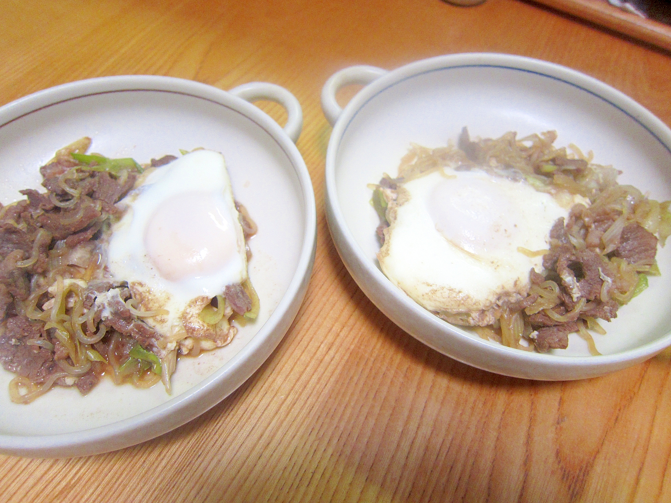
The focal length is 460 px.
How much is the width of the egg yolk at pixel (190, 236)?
4.0 centimetres.
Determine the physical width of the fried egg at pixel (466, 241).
9.2 centimetres.
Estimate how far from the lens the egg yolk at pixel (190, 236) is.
19.6 centimetres.
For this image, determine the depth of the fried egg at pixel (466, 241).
20.5 centimetres.
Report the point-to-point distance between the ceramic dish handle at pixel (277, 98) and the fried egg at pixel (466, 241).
11.5 centimetres.
